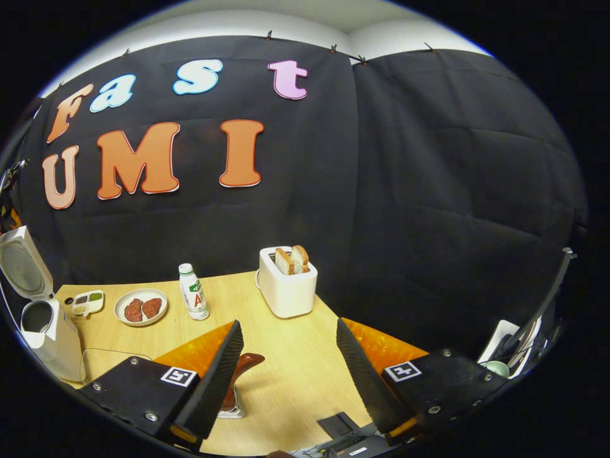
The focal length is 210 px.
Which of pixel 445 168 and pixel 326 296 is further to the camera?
pixel 326 296

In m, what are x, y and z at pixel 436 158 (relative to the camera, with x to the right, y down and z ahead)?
(0.477, -0.283, 0.580)

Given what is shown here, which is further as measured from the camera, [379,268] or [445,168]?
[379,268]

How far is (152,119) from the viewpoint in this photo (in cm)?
48.7

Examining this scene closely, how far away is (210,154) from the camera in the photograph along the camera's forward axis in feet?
2.14

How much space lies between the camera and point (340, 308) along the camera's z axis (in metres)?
1.07

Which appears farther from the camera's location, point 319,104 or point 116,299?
point 319,104

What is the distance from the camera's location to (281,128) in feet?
2.42

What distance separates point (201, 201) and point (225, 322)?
0.49 meters

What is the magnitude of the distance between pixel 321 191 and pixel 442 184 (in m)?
0.52

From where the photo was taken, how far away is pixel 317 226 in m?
0.94

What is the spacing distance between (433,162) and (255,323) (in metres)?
0.83

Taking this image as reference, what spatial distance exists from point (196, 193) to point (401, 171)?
2.625 ft

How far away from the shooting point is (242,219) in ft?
2.59

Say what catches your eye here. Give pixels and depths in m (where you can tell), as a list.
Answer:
- wooden spoon (241, 367)
- bottle (192, 291): 0.443 m
- toaster (287, 284): 0.482 m
- wire chopstick holder (229, 410)
- rice cooker (47, 331)
- compartment dish (88, 303)

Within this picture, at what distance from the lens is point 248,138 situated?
69.7 cm

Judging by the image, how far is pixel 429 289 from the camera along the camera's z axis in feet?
2.10

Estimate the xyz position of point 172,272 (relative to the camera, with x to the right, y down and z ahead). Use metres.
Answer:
(-0.551, 0.208, 0.707)
